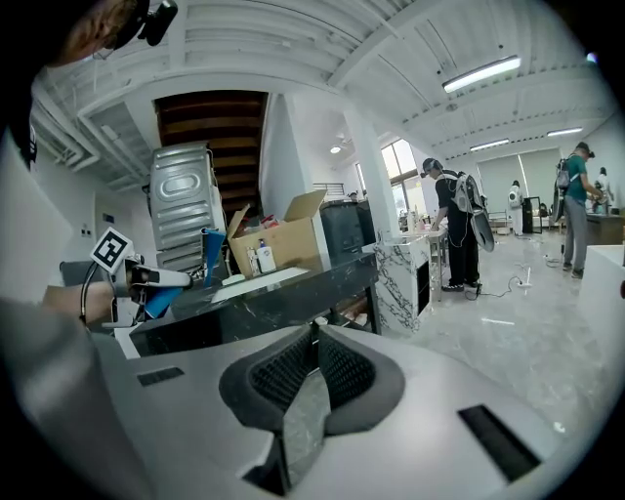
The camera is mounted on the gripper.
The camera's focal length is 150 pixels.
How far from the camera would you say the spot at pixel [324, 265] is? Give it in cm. Approx. 69.3 cm.
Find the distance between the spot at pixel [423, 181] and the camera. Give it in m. Approx. 3.778 m.
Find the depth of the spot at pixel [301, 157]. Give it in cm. Approx. 131.9 cm.
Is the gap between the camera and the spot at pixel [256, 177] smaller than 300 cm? Yes.
